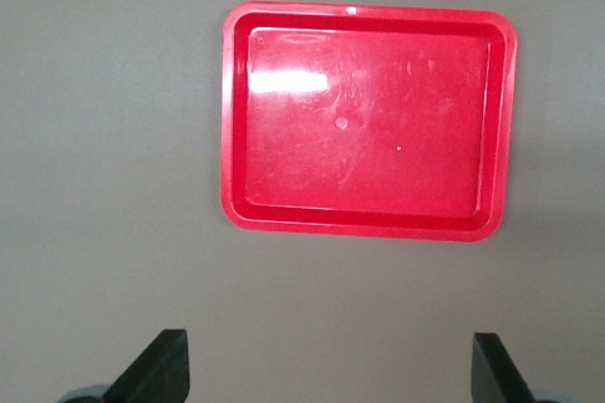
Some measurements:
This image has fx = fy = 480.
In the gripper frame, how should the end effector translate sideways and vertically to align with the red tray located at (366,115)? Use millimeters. right: 16 mm, then up: 103 mm
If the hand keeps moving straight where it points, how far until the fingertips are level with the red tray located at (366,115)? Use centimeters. 42.8 cm
